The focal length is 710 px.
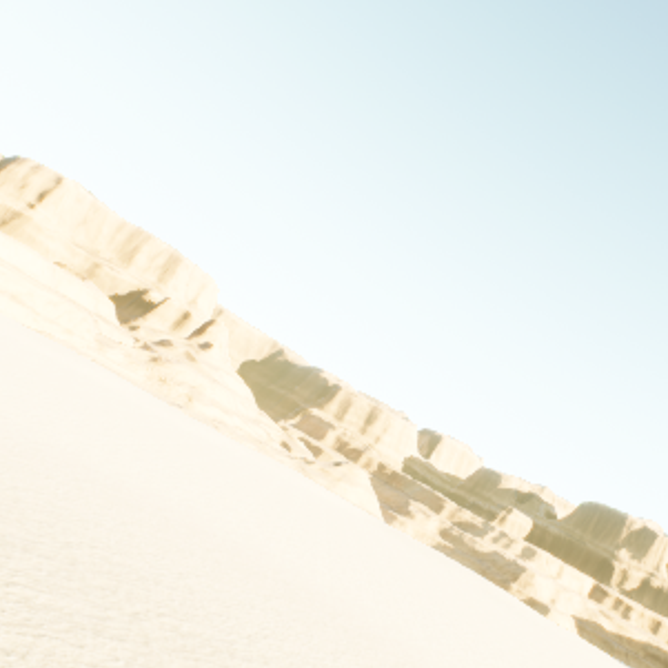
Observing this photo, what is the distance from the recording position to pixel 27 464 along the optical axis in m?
25.8

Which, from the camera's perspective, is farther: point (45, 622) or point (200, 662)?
point (200, 662)

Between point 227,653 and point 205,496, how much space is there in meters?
22.7

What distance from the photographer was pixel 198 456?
2248 inches

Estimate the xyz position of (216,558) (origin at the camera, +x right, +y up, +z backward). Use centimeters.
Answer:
(-412, -839, -2628)

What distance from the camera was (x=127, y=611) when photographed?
1661cm

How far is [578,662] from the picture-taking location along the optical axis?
58.5m

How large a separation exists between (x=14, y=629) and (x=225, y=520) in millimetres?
22307

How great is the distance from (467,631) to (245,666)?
1125 inches

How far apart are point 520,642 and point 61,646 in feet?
148

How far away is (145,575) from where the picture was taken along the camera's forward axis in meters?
19.9

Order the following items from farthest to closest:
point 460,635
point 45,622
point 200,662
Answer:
point 460,635
point 200,662
point 45,622

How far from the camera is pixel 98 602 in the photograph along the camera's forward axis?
53.5ft

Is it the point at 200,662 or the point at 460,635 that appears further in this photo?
the point at 460,635

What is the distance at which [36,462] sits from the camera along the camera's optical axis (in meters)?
26.7

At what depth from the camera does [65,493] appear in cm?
2447

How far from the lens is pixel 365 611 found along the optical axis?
101ft

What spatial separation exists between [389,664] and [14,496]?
42.2 ft

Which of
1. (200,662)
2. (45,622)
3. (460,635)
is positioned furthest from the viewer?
(460,635)

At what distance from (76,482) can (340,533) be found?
33766 millimetres

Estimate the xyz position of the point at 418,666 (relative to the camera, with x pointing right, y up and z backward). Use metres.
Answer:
(3.21, -12.81, -25.44)

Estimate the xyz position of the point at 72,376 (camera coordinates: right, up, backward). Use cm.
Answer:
(-2113, -437, -6518)
